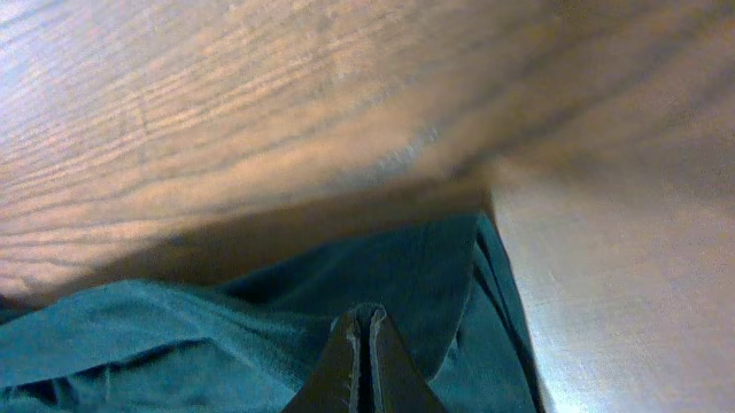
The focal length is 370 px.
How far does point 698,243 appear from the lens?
0.138 m

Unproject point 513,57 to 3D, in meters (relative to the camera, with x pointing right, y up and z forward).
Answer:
(0.063, 0.062, 0.157)

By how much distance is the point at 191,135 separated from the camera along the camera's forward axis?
0.749 ft

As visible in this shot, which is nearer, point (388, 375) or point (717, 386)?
point (388, 375)

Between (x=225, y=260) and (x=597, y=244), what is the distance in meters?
0.195

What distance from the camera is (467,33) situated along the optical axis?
163 millimetres

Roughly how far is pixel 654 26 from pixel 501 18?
55mm

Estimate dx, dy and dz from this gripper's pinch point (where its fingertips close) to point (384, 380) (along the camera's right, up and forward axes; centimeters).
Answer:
(0.3, 0.6, -3.4)

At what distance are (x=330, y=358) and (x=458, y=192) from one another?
0.118m

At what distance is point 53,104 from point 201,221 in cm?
16.6

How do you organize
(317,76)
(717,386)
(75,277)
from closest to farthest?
(717,386) → (317,76) → (75,277)

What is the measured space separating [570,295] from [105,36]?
1.048ft

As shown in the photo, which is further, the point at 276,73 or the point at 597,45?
the point at 276,73

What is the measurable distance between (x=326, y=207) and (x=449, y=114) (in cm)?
7.7

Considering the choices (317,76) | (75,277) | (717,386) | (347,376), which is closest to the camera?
(347,376)

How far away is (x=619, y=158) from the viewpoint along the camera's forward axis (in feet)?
0.477

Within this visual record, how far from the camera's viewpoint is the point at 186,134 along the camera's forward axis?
0.753 feet

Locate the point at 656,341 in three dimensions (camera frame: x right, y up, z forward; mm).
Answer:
(115, -54, 145)

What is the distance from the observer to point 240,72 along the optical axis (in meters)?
0.211

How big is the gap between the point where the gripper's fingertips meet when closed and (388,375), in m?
0.033

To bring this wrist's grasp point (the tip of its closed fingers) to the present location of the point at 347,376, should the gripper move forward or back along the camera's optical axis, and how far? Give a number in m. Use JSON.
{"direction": "back", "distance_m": 0.032}

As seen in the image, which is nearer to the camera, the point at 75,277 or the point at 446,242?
the point at 446,242

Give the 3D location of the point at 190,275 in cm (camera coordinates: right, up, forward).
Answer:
(-11.1, -4.5, 23.8)

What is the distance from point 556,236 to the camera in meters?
0.156

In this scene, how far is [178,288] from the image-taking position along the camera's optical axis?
229mm

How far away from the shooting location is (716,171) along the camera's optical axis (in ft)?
0.441

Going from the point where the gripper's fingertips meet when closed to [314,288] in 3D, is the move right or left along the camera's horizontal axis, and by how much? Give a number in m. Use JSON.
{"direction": "left", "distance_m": 0.027}
